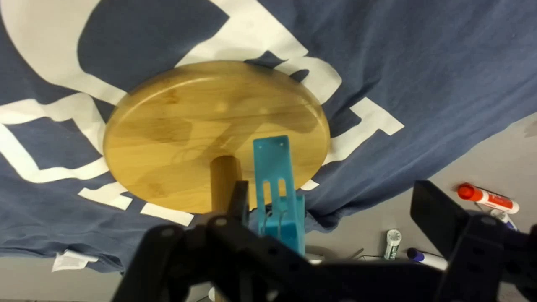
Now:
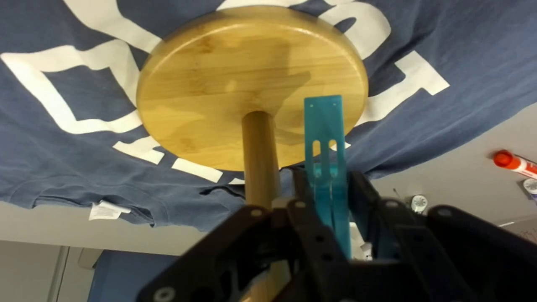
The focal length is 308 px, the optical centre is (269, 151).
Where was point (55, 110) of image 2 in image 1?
[17, 160]
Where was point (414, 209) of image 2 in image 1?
[390, 243]
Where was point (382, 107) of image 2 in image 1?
[344, 147]
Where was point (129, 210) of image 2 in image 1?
[96, 259]
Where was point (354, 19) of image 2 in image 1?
[307, 71]
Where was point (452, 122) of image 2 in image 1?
[412, 159]
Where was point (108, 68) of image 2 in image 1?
[71, 120]
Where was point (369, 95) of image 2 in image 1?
[331, 136]
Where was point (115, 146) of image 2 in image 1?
[80, 193]
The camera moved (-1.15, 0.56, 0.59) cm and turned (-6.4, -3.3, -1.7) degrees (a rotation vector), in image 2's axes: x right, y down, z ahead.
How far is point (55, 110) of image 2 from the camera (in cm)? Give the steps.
In image 1: (17, 160)
Lens distortion: small
With the camera's turn undone = (17, 160) rotated by (6.4, 3.3, 1.7) degrees = (45, 119)
Shift in x = 45 - 55 = -10 px
Pixels from centre = 45 - 269 = -224 px
Depth = (focal length * move right - pixels from centre * move ahead) / shift = (308 * (-1.15) - (-224) * 0.59) / (-10) = (-354.2 - (-132.16)) / (-10) = -222.04 / (-10) = 22.2 cm
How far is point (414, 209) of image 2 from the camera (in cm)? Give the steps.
In image 1: (390, 243)
Lens distortion: small
With the camera's turn undone = (390, 243) rotated by (6.4, 3.3, 1.7) degrees = (405, 212)
Shift in x = 405 - 414 = -9 px, too small to triangulate
Depth by eye ~ 42.7 cm
